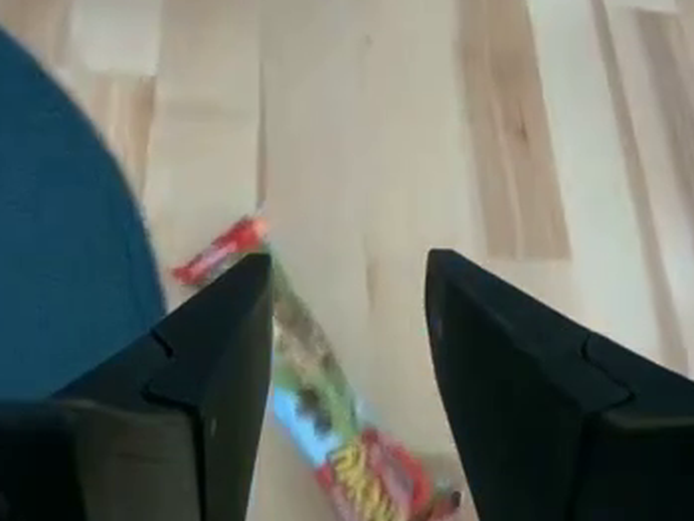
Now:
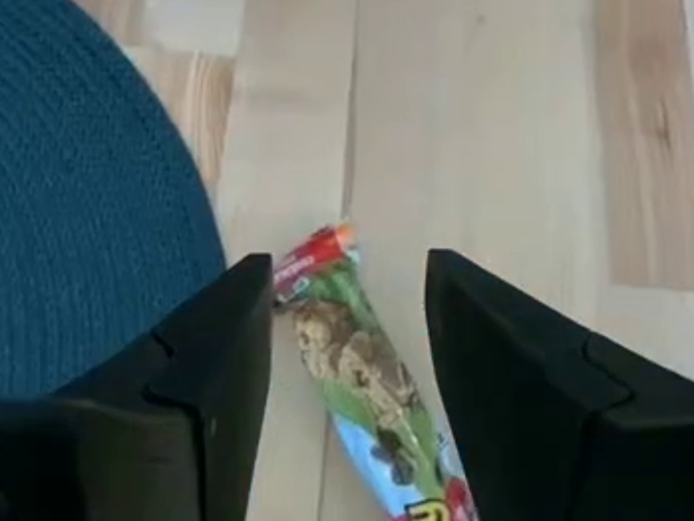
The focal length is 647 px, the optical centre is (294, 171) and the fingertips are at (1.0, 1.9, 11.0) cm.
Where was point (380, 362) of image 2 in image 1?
[299, 326]
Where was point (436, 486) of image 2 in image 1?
[352, 432]
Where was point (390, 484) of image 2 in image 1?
[313, 436]
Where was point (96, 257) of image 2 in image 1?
[34, 254]
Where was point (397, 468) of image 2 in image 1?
[318, 421]
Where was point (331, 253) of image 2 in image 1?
[249, 241]
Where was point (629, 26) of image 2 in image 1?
[490, 45]
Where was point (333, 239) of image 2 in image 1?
[250, 229]
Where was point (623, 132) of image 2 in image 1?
[489, 131]
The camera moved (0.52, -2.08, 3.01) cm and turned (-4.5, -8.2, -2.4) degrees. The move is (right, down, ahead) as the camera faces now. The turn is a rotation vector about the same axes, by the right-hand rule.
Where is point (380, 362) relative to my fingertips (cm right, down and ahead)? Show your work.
Match in image 1: (299, 326)
Lens distortion: small
Without the rotation = (299, 326) rotated by (4.5, 8.2, 2.4) degrees = (386, 276)
Parallax in y = 276 - 362 = -86 px
Pixels from centre = 276 - 171 = 105 px
Depth = (focal length * move down - pixels from centre * move ahead) / parallax = (647 * (-2.08) - 105 * 3.01) / (-86) = (-1345.76 - 316.05) / (-86) = -1661.81 / (-86) = 19.3 cm
Right of the camera = (x - centre x) * depth / focal length = (380 - 294) * 19.3 / 647 = 2.6 cm
Down from the camera = (y - centre y) * depth / focal length = (362 - 171) * 19.3 / 647 = 5.7 cm
Offset = (right, down, depth) - fingertips = (2.6, 5.7, 19.3) - (1.0, 1.9, 11.0) = (1.6, 3.8, 8.3) cm
Is that point where the fingertips would close? no
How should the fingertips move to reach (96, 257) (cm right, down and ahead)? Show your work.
Match in image 1: (34, 254)
Lens distortion: small
Without the rotation = (34, 254) rotated by (4.5, 8.2, 2.4) degrees = (136, 192)
Parallax in y = 192 - 257 = -65 px
Pixels from centre = 192 - 171 = 21 px
Depth = (focal length * move down - pixels from centre * move ahead) / parallax = (647 * (-2.08) - 21 * 3.01) / (-65) = (-1345.76 - 63.21) / (-65) = -1408.97 / (-65) = 21.7 cm
Right of the camera = (x - centre x) * depth / focal length = (96 - 294) * 21.7 / 647 = -6.6 cm
Down from the camera = (y - centre y) * depth / focal length = (257 - 171) * 21.7 / 647 = 2.9 cm
Offset = (right, down, depth) - fingertips = (-6.6, 2.9, 21.7) - (1.0, 1.9, 11.0) = (-7.6, 1.0, 10.7) cm
Is that point where the fingertips would close? no
